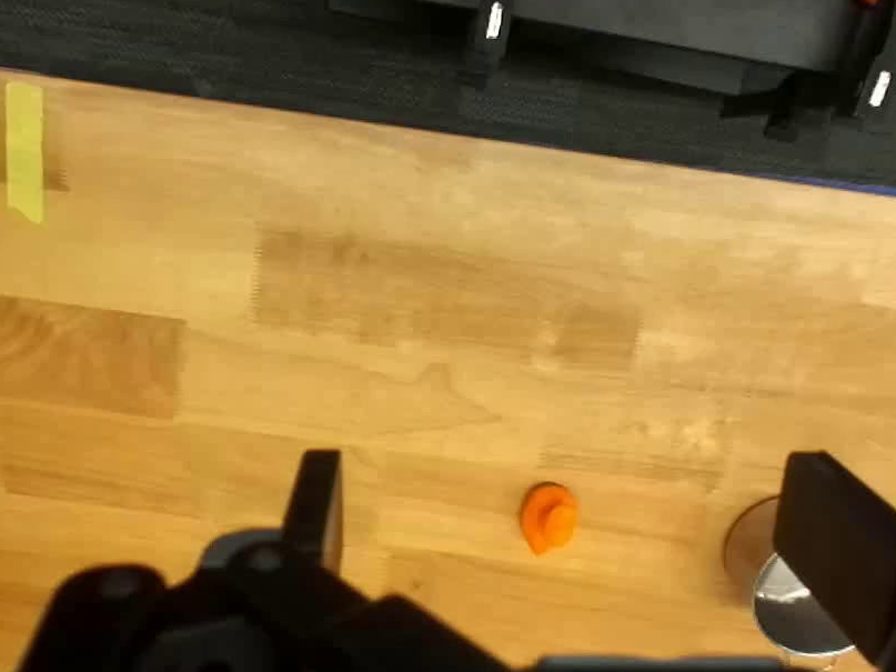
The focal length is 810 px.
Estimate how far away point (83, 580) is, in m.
0.107
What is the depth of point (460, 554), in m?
0.618
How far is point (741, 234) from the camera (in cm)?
54.5
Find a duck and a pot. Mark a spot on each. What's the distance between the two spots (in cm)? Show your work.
Duck: at (547, 518), depth: about 58.8 cm
Pot: at (793, 612), depth: about 60.4 cm
Offset across the image: about 19.8 cm
Depth offset = 60.4 - 58.8 = 1.6 cm
Total distance = sqrt(offset across the image^2 + depth offset^2) = sqrt(19.8^2 + 1.6^2) = 19.9 cm
